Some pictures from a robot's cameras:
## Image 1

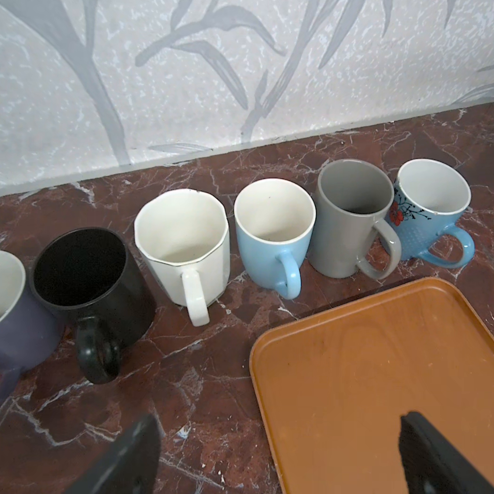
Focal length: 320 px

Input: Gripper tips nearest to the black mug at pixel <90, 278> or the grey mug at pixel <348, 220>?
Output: The grey mug
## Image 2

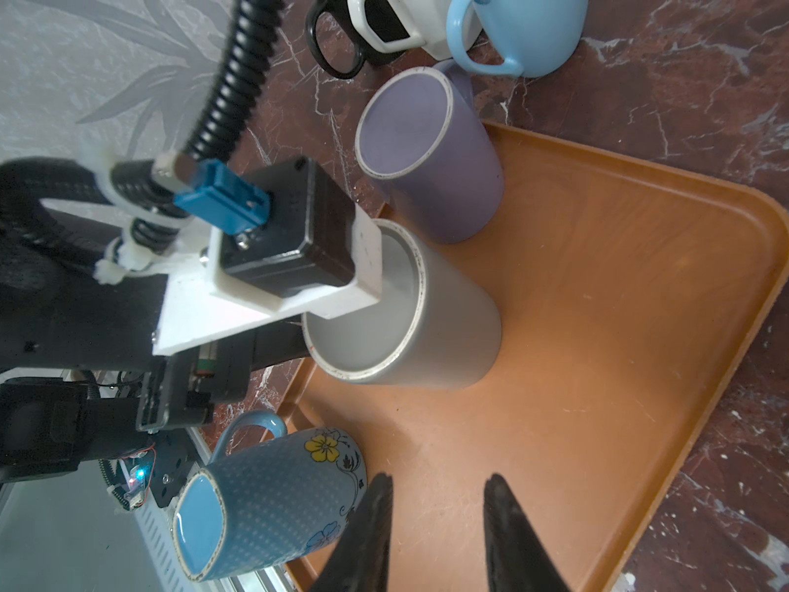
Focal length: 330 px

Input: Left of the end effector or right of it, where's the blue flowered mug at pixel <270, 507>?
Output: Left
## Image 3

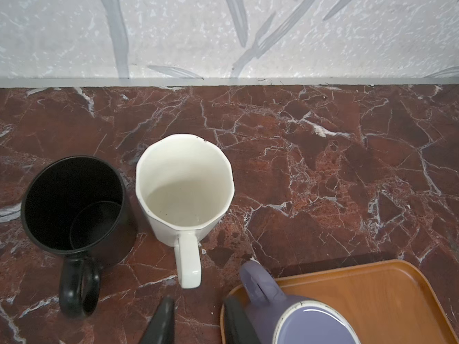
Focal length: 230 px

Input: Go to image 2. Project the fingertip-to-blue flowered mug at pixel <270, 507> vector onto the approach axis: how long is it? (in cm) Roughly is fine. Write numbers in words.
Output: Seven centimetres
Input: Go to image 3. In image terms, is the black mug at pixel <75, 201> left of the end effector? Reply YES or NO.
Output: YES
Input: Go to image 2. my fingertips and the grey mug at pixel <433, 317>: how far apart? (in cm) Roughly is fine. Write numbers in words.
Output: Seven centimetres
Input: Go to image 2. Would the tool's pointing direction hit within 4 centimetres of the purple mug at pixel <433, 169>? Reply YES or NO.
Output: NO
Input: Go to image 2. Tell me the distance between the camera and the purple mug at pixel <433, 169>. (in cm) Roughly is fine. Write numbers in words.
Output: Twenty centimetres
